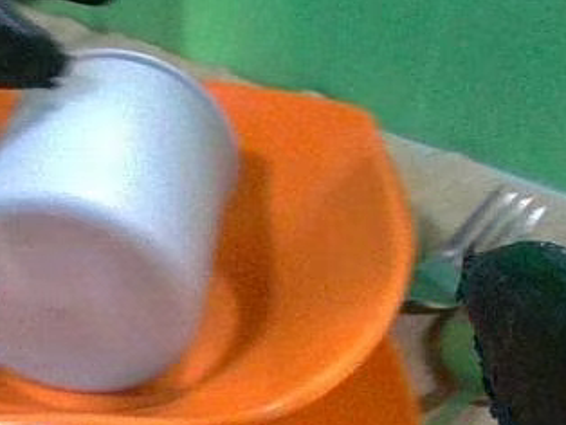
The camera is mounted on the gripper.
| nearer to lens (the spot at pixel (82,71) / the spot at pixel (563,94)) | the spot at pixel (82,71) |
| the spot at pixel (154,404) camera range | 20.3 cm |
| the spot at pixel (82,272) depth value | 18.3 cm |
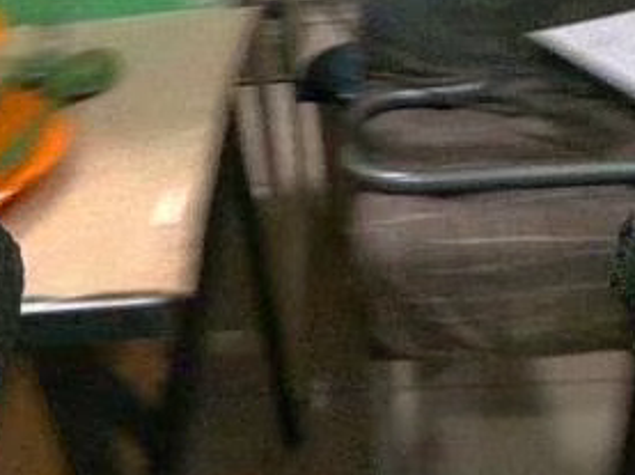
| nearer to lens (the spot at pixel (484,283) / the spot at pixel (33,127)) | the spot at pixel (33,127) |
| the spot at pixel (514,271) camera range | 80.4 cm |
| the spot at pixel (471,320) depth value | 82.7 cm |
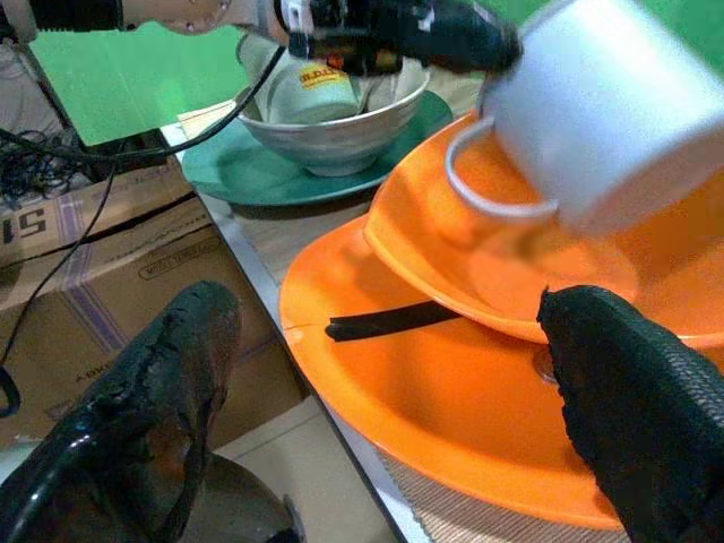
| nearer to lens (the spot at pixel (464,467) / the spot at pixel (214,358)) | the spot at pixel (214,358) |
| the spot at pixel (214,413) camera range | 8.0 cm |
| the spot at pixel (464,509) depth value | 16.6 cm |
